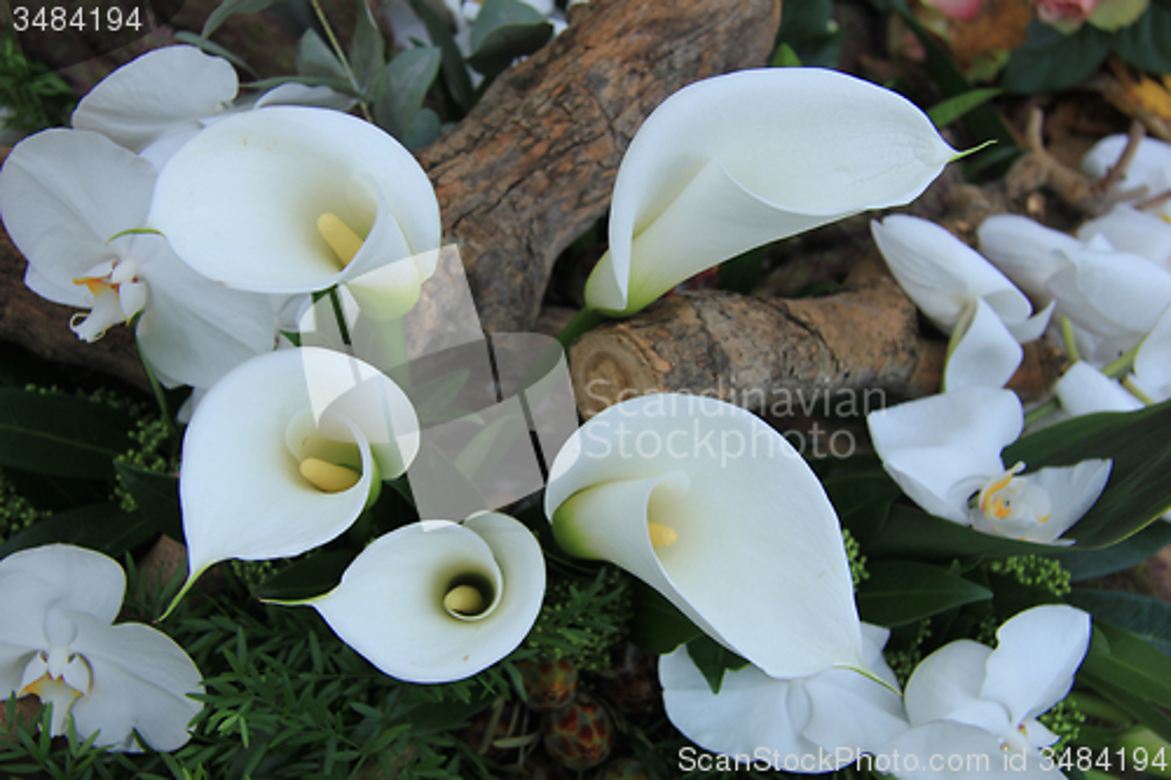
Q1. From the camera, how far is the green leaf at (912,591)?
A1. 27.7 cm

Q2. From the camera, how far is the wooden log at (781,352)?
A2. 29.1 cm

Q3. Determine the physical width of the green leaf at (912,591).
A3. 1.9 cm

